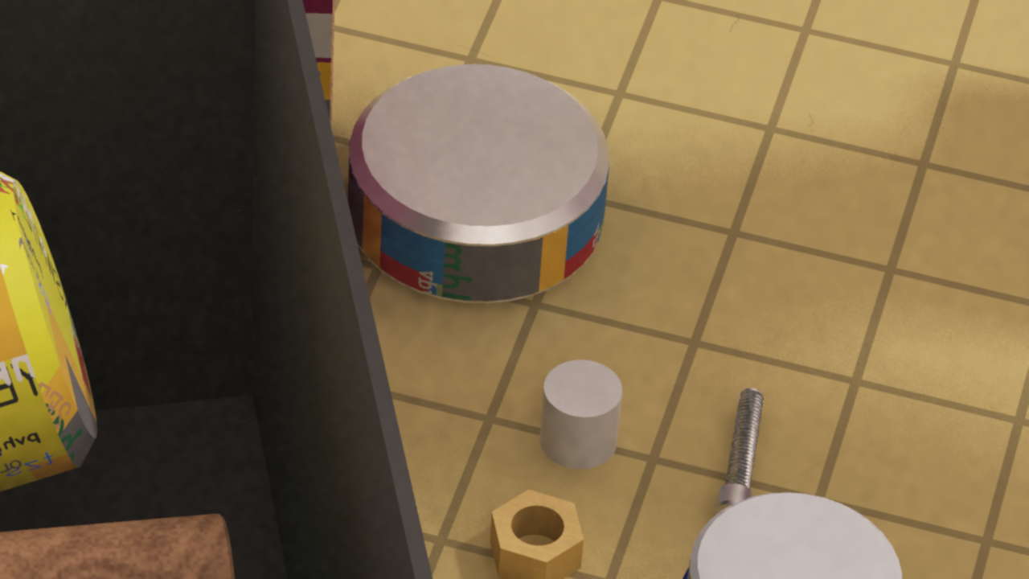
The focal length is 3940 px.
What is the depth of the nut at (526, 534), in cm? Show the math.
Actual span ≈ 2.8 cm
Opposite edges: (490, 534), (581, 534)
Apparent span = 581 − 490 = 91 px
Depth = focal length × actual span / apparent span = 3940 × 2.8 / 91 = 121.2 cm
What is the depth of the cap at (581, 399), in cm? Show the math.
Actual span ≈ 3.4 cm
Opposite edges: (576, 468), (585, 360)
Apparent span = √((585 − 576)² + (468 − 360)²) = 108 px
Depth = focal length × actual span / apparent span = 3940 × 3.4 / 108 = 124.0 cm
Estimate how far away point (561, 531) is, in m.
1.20
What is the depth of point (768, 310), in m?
1.28
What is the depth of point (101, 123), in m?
1.15
